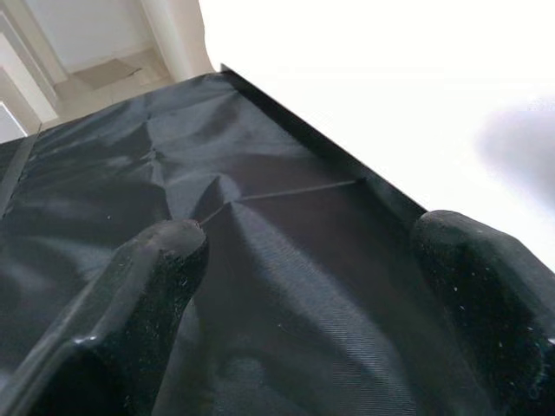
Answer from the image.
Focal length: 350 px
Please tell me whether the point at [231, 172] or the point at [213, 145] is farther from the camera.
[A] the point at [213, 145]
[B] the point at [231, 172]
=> A
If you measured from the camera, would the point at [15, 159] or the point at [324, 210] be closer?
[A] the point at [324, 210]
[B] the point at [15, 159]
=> A
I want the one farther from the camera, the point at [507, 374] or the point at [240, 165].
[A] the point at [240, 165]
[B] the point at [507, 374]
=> A
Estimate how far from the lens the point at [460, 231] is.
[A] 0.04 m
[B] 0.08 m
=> B
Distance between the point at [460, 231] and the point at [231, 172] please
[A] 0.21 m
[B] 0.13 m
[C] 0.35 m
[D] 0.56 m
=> A
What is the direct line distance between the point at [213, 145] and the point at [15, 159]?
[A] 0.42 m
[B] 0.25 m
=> B
